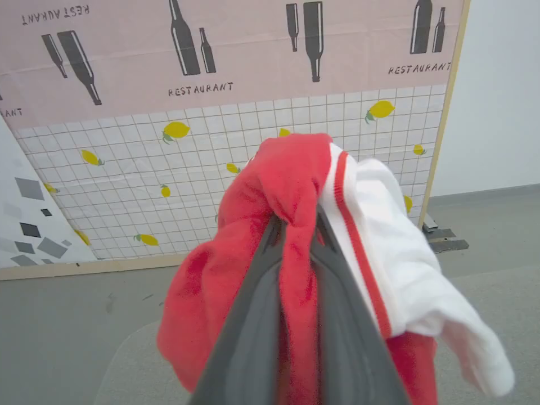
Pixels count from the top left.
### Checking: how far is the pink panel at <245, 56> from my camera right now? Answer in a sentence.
In camera coordinates, the pink panel at <245, 56> has a depth of 67.7 cm.

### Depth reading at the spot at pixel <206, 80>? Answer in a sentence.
The camera's distance to the spot at pixel <206, 80> comes out to 71.1 cm.

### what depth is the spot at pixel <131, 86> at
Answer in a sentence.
By my estimate, the spot at pixel <131, 86> is 71.9 cm from the camera.

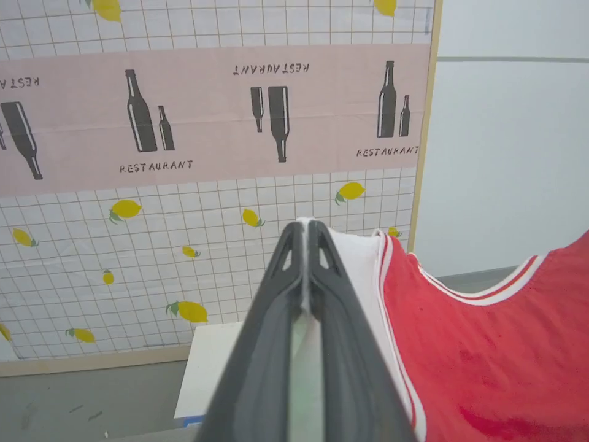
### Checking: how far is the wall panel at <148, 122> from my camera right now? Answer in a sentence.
In camera coordinates, the wall panel at <148, 122> has a depth of 67.5 cm.

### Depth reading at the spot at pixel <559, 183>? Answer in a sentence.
The camera's distance to the spot at pixel <559, 183> comes out to 112.7 cm.

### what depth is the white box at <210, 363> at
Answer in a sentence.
By my estimate, the white box at <210, 363> is 83.6 cm from the camera.

